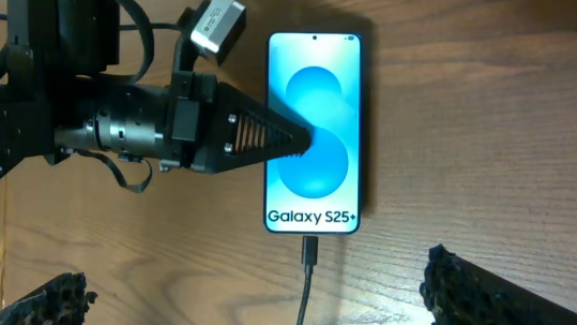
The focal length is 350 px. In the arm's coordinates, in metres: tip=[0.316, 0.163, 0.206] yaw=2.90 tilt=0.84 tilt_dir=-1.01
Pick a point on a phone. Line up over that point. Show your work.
Phone: at (313, 183)
Spot straight below the gripper: (419, 236)
Error right in the picture ~ -0.064 m
Error up in the picture ~ 0.040 m
Picture right, in the arm's axes = (cos(yaw), sin(yaw)) = (cos(2.90), sin(2.90)) = (-0.971, 0.239)
Picture up, in the arm's axes = (-sin(yaw), cos(yaw)) = (-0.239, -0.971)
Move = error right * picture right + error up * picture up = -0.064 * (-0.971, 0.239) + 0.040 * (-0.239, -0.971) = (0.053, -0.054) m
New position = tip + move = (0.316, 0.163) + (0.053, -0.054) = (0.369, 0.109) m
Length of the move = sqrt(0.053**2 + (-0.054)**2) = 0.076 m
Already lined up (within 0.02 m)? 0.076 >= 0.02, so no
